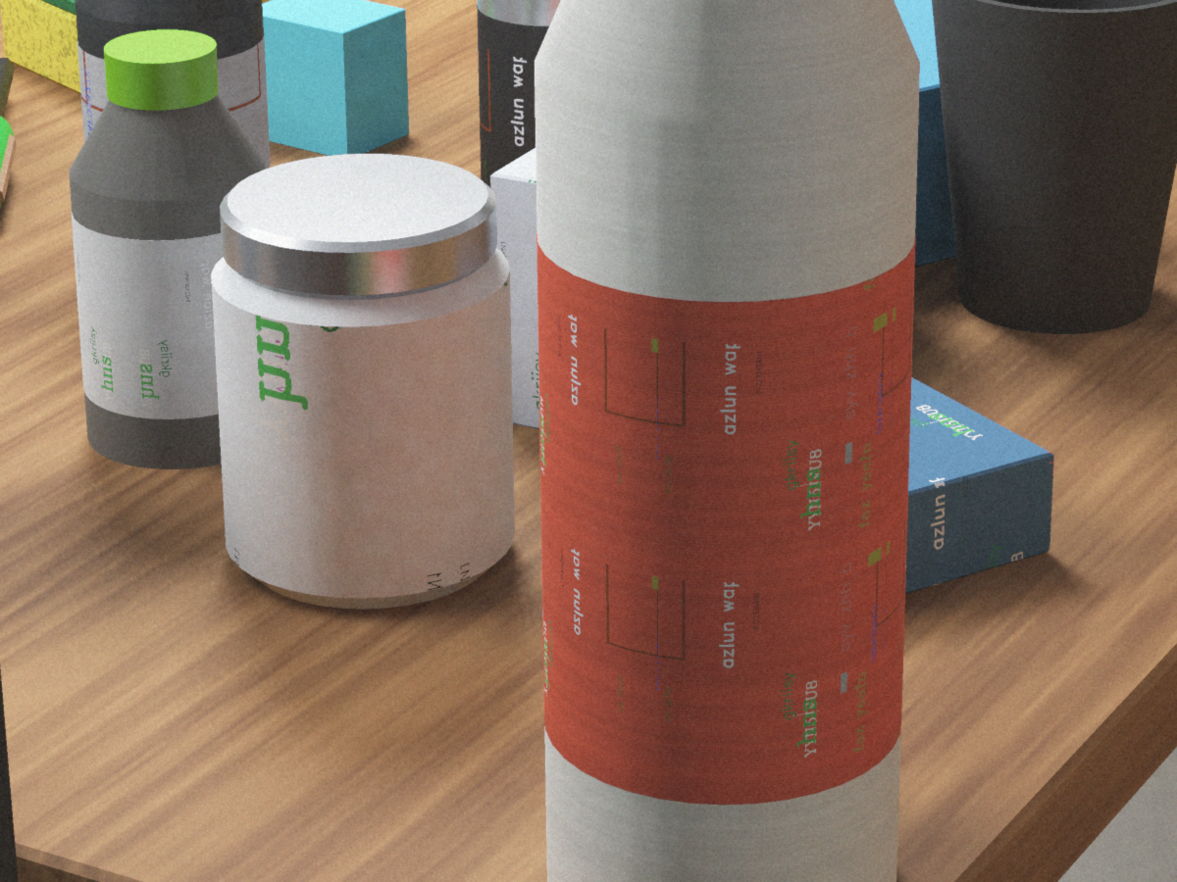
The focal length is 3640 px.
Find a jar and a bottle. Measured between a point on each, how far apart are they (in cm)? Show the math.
Jar: at (364, 379), depth ≈ 88.5 cm
Bottle: at (154, 249), depth ≈ 97.1 cm
Difference in the image plane ≈ 7.1 cm
Depth difference = 97.1 − 88.5 = 8.6 cm
Distance = √(difference in the image plane² + depth difference²) = √(7.1² + 8.6²) = 11.2 cm
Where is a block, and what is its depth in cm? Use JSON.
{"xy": [335, 74], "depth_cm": 122.1}
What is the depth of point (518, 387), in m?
1.017
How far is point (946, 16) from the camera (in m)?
1.056
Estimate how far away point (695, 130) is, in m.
0.685
